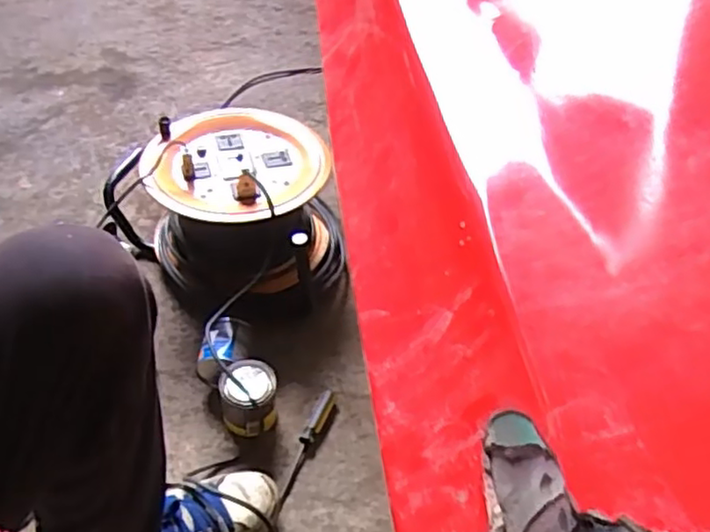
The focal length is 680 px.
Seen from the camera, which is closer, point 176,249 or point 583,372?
point 583,372

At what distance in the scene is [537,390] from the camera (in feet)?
0.938

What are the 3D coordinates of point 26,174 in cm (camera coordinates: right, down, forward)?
(-64.7, -18.1, 130.7)

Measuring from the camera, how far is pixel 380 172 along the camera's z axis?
45.3cm

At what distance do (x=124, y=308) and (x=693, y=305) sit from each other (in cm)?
33.5

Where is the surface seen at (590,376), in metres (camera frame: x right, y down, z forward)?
(0.094, 0.044, 0.278)

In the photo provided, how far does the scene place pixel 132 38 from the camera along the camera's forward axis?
176.1 centimetres

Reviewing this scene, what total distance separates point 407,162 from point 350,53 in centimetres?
20.1

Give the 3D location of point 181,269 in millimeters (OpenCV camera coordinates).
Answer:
(-277, 6, 1075)

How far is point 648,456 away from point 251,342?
75.3 centimetres

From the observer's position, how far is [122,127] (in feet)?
4.771

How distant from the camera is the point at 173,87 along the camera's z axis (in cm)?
158.2

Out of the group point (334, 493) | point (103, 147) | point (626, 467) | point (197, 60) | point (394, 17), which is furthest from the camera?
point (197, 60)

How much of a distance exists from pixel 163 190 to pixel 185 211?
0.063m

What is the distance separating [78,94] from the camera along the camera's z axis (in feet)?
5.145

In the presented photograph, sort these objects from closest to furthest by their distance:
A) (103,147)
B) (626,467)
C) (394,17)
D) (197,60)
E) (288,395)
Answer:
1. (626,467)
2. (394,17)
3. (288,395)
4. (103,147)
5. (197,60)

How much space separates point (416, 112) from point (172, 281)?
28.90 inches

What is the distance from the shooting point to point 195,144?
108.7cm

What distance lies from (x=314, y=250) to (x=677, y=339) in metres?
0.882

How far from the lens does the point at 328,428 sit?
93.2cm

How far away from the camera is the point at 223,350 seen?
3.067ft

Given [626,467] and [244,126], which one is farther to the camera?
[244,126]
